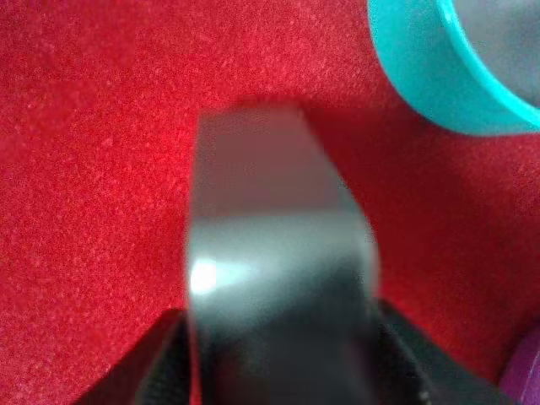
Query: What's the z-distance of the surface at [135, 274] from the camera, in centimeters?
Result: 19.7 centimeters
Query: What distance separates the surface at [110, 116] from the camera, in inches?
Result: 7.5 inches
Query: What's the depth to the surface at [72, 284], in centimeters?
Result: 19.4 centimeters
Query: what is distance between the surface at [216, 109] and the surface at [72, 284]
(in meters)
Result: 0.086 meters
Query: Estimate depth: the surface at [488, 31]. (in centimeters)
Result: 22.0 centimeters
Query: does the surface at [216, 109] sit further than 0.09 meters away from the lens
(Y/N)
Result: Y
